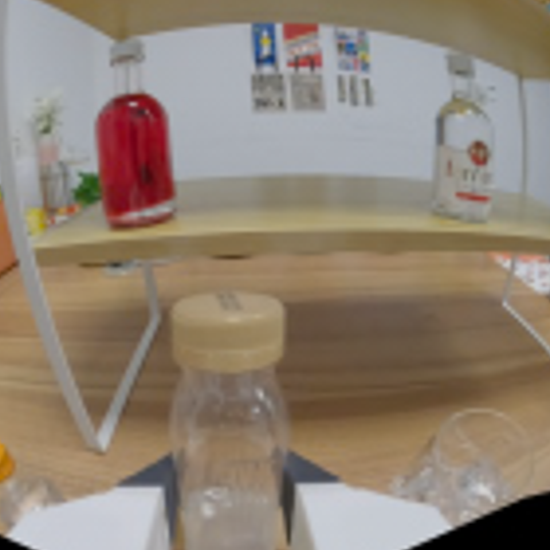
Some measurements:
Q: Could you estimate how far point (151,371) is from the camera?
A: around 297 millimetres
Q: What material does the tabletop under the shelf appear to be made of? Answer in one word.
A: Wood
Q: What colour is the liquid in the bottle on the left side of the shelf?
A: Bright red
Q: Give me the difference in range between the red-and-white label @ (465,151) and the pale wooden cap @ (229,335), the first being farther.
A: around 66 millimetres
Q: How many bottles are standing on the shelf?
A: There are two bottles standing on the shelf.
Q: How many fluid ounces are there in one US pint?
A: 16 fluid ounces
Q: what's the real distance the red-and-white label @ (465,151) to the pale wooden cap @ (229,335)
A: around 157 millimetres
